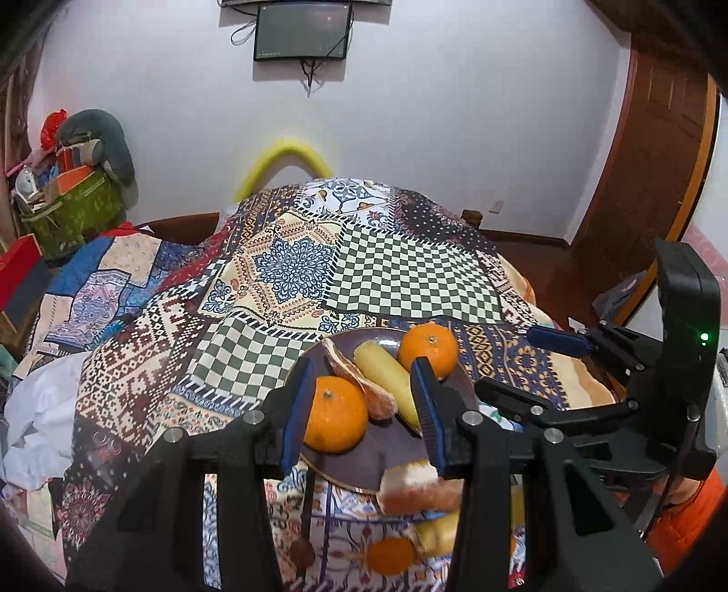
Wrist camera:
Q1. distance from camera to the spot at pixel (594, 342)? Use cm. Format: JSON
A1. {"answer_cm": 14.8}

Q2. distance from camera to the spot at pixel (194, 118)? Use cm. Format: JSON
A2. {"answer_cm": 93.0}

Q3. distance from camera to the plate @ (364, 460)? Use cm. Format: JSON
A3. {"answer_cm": 21.1}

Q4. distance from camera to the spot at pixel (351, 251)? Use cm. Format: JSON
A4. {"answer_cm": 45.3}

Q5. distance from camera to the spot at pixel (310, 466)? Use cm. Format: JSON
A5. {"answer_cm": 19.3}

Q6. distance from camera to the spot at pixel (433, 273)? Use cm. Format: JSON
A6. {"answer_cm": 44.5}

